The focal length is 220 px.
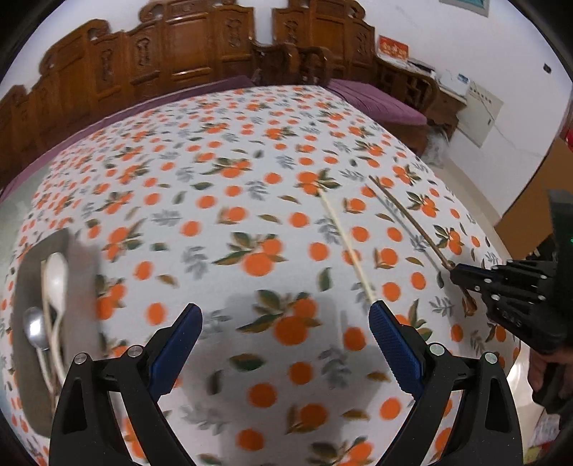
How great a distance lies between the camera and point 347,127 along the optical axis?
385 mm

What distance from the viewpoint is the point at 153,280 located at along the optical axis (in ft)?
0.599

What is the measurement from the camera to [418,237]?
0.778ft

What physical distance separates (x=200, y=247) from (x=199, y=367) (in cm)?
11.5

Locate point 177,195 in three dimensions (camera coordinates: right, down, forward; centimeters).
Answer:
(-13.4, -5.9, 24.5)

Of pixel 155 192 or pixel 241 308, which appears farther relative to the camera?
pixel 155 192

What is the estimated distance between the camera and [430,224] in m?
0.253

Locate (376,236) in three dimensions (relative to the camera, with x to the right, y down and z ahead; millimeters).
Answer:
(101, -8, 232)

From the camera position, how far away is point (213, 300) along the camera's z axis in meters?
0.179

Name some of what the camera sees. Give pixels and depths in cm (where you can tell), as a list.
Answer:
- light chopstick [347, 244]: 22.3 cm
- counter [250, 172]: 27.6 cm
- metal tray [82, 258]
- white spoon [56, 276]
- metal spoon [36, 328]

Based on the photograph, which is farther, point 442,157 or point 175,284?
point 442,157

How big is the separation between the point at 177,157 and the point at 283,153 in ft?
0.543

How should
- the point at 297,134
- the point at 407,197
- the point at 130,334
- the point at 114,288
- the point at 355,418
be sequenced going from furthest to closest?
the point at 297,134 > the point at 407,197 > the point at 114,288 > the point at 130,334 > the point at 355,418

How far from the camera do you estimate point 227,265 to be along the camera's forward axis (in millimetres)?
199

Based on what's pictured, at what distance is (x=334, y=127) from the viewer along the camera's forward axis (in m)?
0.379

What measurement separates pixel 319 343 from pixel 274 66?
909 mm

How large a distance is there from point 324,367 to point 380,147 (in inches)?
14.58

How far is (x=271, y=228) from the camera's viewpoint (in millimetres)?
227
